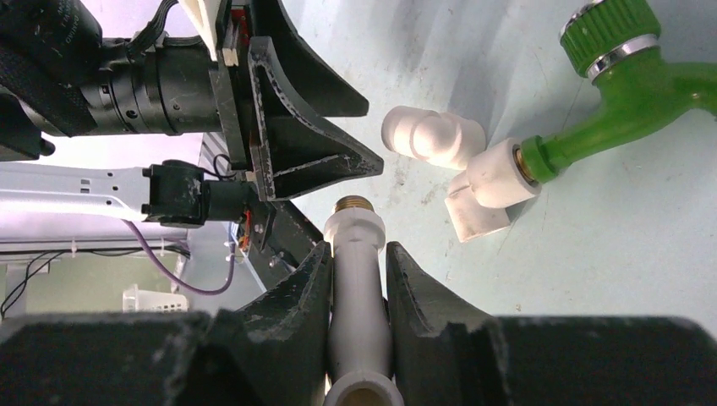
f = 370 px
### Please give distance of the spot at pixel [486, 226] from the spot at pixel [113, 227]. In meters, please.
About 0.819 meters.

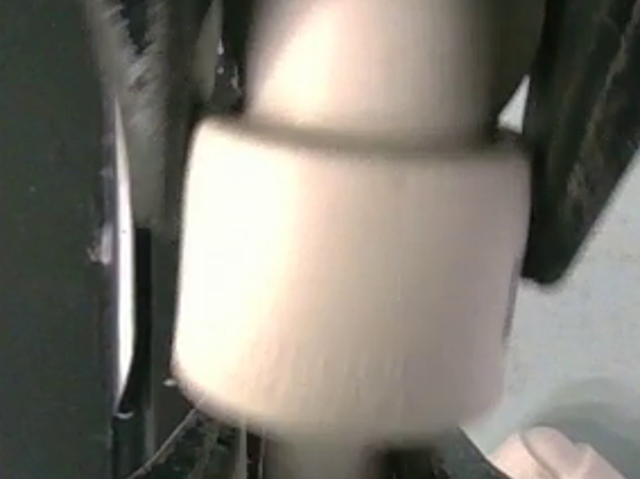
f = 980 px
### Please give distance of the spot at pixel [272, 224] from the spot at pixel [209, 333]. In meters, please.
About 0.014 meters.

